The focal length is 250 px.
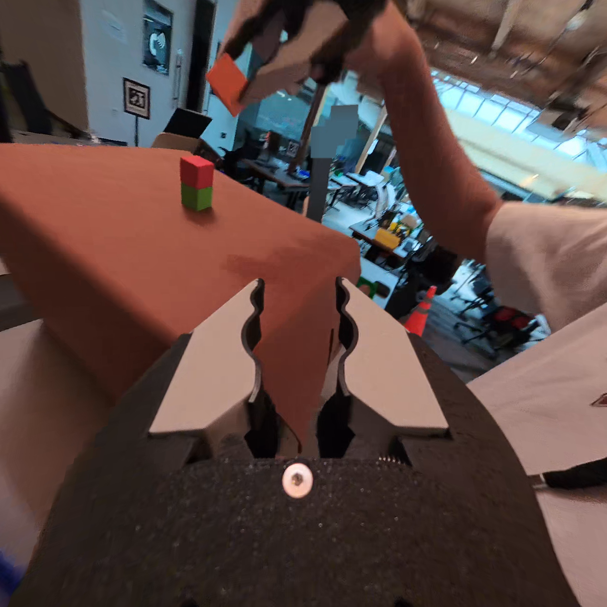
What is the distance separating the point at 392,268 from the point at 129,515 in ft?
14.822

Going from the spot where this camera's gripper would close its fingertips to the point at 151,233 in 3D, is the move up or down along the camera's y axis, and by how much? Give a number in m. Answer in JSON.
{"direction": "up", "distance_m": 0.053}

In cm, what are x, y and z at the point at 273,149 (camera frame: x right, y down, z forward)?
(-49.7, -255.9, 423.7)

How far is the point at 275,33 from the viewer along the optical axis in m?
0.226

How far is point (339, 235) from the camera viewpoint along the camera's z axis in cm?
35.0

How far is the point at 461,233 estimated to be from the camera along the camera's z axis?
35.6 cm

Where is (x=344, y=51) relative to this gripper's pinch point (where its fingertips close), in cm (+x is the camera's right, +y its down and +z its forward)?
(3.3, -19.1, 5.5)

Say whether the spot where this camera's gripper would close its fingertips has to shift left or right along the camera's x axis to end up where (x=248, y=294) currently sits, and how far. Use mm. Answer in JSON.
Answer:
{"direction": "left", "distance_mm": 25}

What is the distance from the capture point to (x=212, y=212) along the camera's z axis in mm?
310

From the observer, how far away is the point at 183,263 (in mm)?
224

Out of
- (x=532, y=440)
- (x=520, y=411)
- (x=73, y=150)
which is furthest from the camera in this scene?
(x=73, y=150)

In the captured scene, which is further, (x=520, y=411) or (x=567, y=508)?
(x=520, y=411)

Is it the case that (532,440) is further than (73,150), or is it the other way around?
(73,150)

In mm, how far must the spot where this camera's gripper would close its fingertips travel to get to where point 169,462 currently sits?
113

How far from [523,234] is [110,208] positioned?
46.2 cm

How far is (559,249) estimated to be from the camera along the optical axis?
28.8cm

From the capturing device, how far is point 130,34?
3.646 metres

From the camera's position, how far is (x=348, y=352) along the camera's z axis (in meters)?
0.094

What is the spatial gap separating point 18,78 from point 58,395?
282.0 cm

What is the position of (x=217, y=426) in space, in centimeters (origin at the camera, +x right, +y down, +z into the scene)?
(-2.1, 3.1, 6.4)

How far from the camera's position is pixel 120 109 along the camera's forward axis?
13.169 feet

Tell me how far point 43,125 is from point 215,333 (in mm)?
3138

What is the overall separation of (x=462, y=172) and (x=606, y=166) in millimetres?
6621

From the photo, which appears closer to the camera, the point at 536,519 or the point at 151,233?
the point at 536,519

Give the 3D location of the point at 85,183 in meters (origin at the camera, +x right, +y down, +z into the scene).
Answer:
(-0.232, -0.127, 0.270)

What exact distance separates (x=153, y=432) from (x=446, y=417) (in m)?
0.073

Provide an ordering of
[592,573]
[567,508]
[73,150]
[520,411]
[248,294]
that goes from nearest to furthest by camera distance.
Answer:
[248,294]
[592,573]
[567,508]
[520,411]
[73,150]
